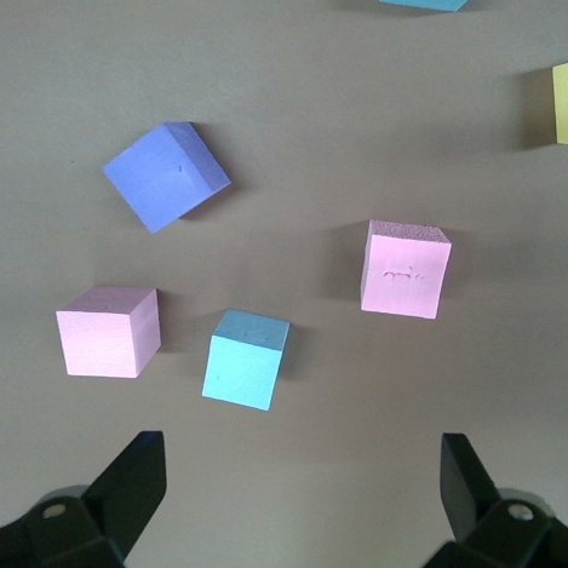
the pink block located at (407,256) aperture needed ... 0.062m
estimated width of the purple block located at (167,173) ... 0.076m
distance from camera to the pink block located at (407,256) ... 0.361m
